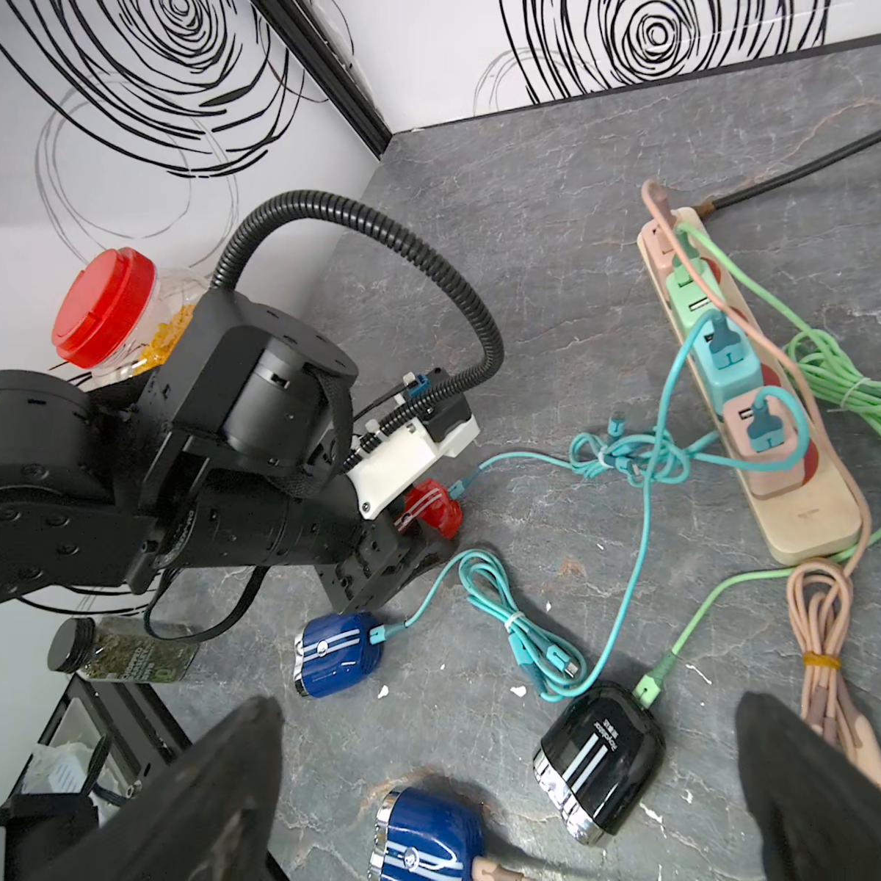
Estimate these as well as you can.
Determine whether the black striped shaver at (x=598, y=763) is narrower than 3 centimeters.
a. No
b. Yes
Answer: a
Depth to the black striped shaver at (x=598, y=763), please.
a. 107.5 centimeters
b. 67.3 centimeters
c. 26.4 centimeters
d. 42.1 centimeters
Answer: c
